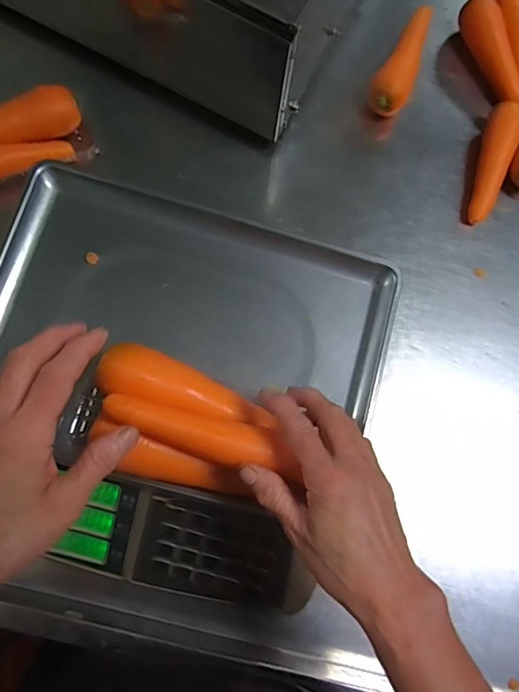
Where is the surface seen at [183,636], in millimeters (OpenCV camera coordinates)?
(-74, 286, 447)

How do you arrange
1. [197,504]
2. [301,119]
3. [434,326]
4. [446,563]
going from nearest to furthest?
[197,504] < [446,563] < [434,326] < [301,119]

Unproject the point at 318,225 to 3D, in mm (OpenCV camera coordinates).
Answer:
(73, -144, 573)

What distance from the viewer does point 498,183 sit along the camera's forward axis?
557 millimetres

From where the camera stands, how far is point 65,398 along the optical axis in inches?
11.01

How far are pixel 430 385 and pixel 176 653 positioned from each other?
0.38 metres

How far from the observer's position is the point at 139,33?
62.0 centimetres

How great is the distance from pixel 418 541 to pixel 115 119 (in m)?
0.60

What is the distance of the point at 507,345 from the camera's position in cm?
53.8

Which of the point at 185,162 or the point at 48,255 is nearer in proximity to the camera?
the point at 48,255

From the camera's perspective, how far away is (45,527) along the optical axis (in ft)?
0.84

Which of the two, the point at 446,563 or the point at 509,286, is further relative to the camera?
the point at 509,286

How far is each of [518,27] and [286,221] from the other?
38.0 cm

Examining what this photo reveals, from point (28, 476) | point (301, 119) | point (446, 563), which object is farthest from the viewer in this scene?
point (301, 119)

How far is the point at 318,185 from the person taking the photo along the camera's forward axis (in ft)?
1.93

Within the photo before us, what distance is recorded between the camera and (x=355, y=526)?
28.0 cm

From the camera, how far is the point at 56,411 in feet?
0.90

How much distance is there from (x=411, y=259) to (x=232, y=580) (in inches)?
15.87

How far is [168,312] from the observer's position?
0.43m

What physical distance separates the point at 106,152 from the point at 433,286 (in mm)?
414

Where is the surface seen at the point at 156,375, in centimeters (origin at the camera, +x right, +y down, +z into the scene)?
(-7.8, 2.3, 35.6)

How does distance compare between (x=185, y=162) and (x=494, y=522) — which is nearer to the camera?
(x=494, y=522)

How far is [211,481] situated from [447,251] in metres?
0.40
